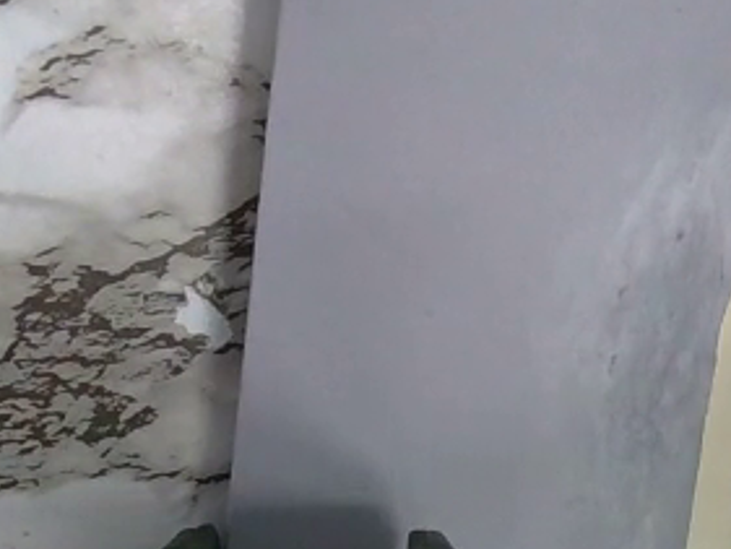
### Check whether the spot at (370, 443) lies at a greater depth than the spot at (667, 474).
No.

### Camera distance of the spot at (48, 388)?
5.3in.

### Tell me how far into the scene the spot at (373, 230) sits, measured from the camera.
5.7in.

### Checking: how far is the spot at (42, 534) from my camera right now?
5.4in.

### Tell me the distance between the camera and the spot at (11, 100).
5.0in.

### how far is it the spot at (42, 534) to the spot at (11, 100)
2.3in.

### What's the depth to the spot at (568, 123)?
6.1in.

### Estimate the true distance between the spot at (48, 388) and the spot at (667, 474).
4.2in.

